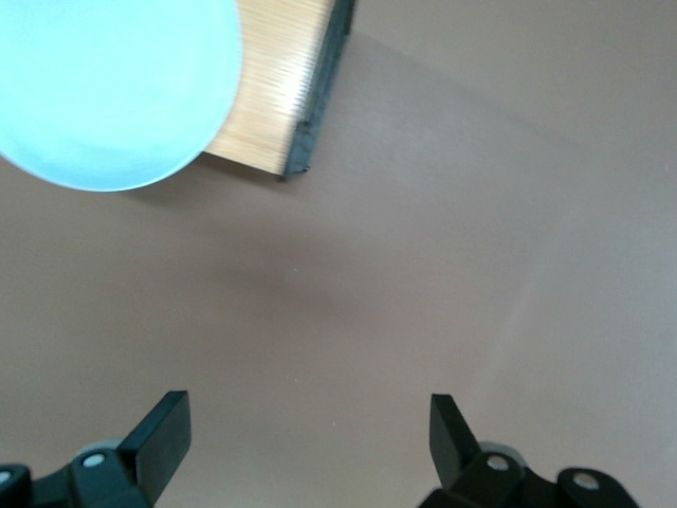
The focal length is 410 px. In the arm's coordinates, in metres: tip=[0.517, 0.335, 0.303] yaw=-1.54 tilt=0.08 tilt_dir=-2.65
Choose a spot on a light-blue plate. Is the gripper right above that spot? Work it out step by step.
Light-blue plate: at (119, 89)
Going straight down, the gripper lands at: (319, 258)
Error right in the picture ≈ -0.128 m
Error up in the picture ≈ 0.150 m
Picture right, in the arm's axes = (cos(yaw), sin(yaw)) = (cos(-1.54), sin(-1.54)) = (0.031, -1.000)
Picture up, in the arm's axes = (-sin(yaw), cos(yaw)) = (1.000, 0.031)
Move = error right × picture right + error up × picture up = -0.128 × (0.031, -1.000) + 0.150 × (1.000, 0.031) = (0.146, 0.133) m
New position = tip + move = (0.517, 0.335) + (0.146, 0.133) = (0.663, 0.468) m
Distance to move = √(0.146² + 0.133²) = 0.197 m
Lined up (within 0.02 m)? 0.197 ≥ 0.02, so no
